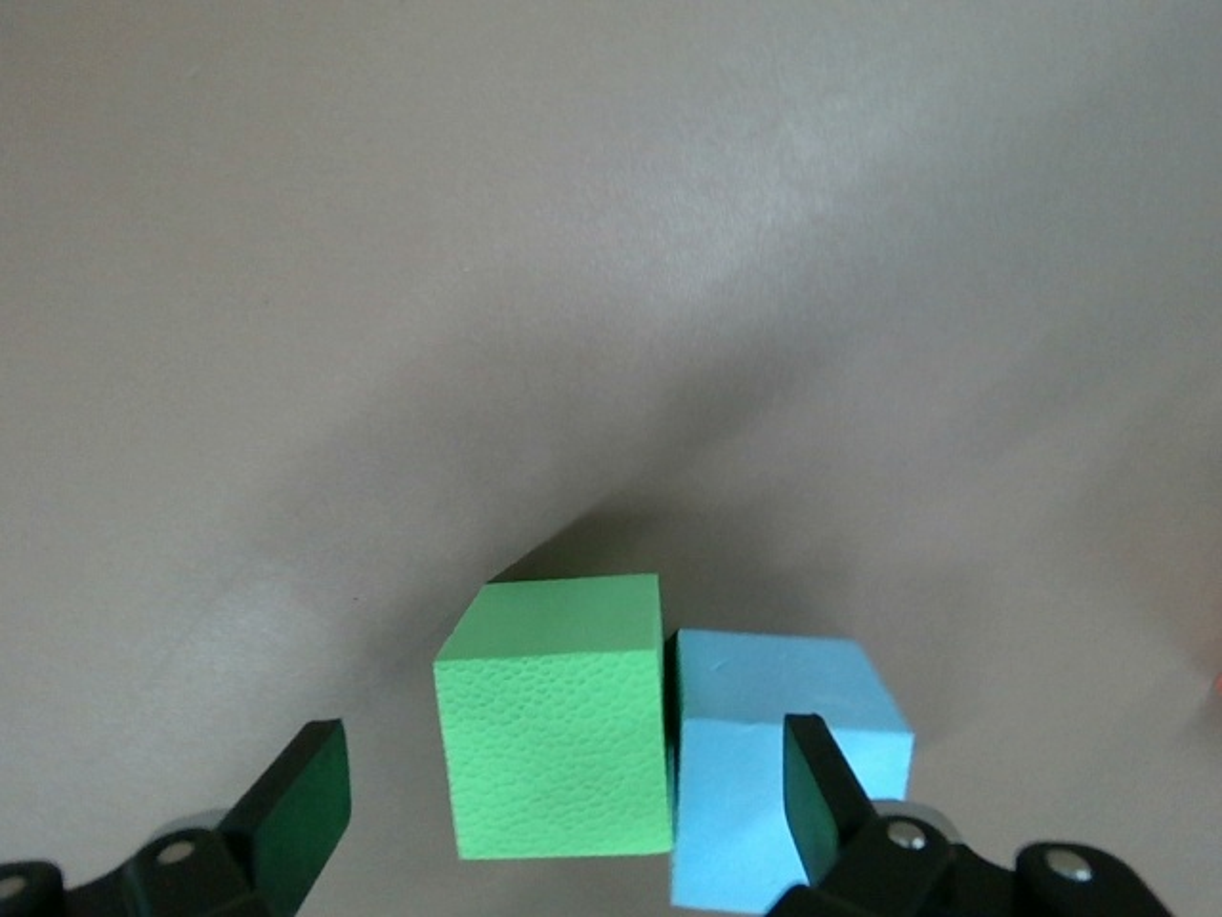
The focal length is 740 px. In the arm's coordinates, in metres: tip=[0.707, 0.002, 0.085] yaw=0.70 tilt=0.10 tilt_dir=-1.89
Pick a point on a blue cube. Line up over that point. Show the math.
Blue cube: at (739, 679)
Going straight down, the gripper lands at: (583, 669)
Gap right in the image: about 0.044 m
Gap up in the image: about -0.015 m
Image right, in the arm's axes = (cos(yaw), sin(yaw)) = (cos(0.70), sin(0.70)) = (0.765, 0.644)
Image up, in the arm's axes = (-sin(yaw), cos(yaw)) = (-0.644, 0.765)
Move = gap right * image right + gap up * image up = 0.044 * (0.765, 0.644) + (-0.015) * (-0.644, 0.765) = (0.043, 0.017) m
Target = tip + move = (0.707, 0.002) + (0.043, 0.017) = (0.750, 0.019) m
Distance to move = sqrt(0.043^2 + 0.017^2) = 0.046 m
Lined up to begin with (within 0.02 m)? 0.046 >= 0.02, so no
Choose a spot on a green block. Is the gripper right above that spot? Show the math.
Green block: at (548, 667)
Going straight down, the gripper lands at: (583, 669)
Gap right in the image: about -0.009 m
Gap up in the image: about 0.001 m
Image right, in the arm's axes = (cos(yaw), sin(yaw)) = (cos(0.70), sin(0.70)) = (0.765, 0.644)
Image up, in the arm's axes = (-sin(yaw), cos(yaw)) = (-0.644, 0.765)
Move = gap right * image right + gap up * image up = -0.009 * (0.765, 0.644) + 0.001 * (-0.644, 0.765) = (-0.008, -0.005) m
Target = tip + move = (0.707, 0.002) + (-0.008, -0.005) = (0.699, -0.003) m
Distance to move = sqrt((-0.008)^2 + (-0.005)^2) = 0.009 m
Lined up (within 0.02 m)? 0.009 < 0.02, so yes
